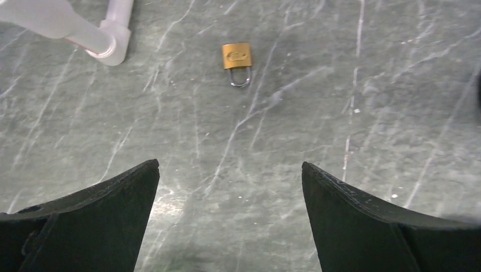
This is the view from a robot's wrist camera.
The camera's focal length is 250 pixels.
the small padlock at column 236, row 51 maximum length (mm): 57
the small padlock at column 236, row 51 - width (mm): 37
